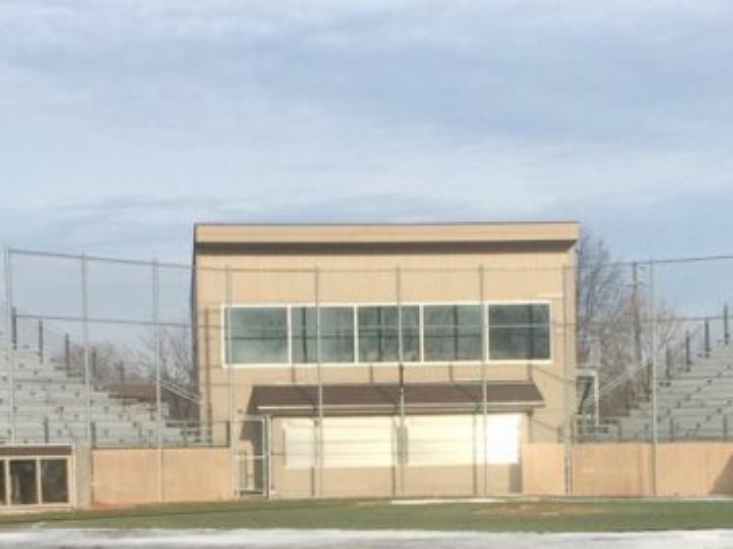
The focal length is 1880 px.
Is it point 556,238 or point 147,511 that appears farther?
point 556,238

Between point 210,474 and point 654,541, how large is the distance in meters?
27.6

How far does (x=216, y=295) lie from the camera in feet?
185

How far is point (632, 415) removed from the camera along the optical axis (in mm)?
58469

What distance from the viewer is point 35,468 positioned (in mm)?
47494

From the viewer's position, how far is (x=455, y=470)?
55.6m

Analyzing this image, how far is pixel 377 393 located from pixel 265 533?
26.0 metres

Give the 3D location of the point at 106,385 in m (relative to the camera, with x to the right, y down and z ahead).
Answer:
(-7.55, 3.22, 55.12)

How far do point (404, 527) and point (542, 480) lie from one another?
24255 millimetres

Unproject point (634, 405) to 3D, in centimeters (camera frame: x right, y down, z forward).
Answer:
(873, 428, 6136)

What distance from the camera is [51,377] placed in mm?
54863

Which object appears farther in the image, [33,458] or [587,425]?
[587,425]

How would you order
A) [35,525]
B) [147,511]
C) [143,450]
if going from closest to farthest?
[35,525], [147,511], [143,450]

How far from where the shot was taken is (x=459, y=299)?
5744 cm

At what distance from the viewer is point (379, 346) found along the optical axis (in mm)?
57049

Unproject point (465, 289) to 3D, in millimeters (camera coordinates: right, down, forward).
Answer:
(3019, 466, 57492)

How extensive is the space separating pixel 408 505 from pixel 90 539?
1633 cm

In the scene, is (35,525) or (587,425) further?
(587,425)

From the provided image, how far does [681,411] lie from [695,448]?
4879 mm

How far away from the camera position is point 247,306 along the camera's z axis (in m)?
56.6

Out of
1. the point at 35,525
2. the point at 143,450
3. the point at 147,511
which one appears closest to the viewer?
the point at 35,525

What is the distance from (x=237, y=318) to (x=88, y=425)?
22.5ft

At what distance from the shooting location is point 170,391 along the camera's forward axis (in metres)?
56.8
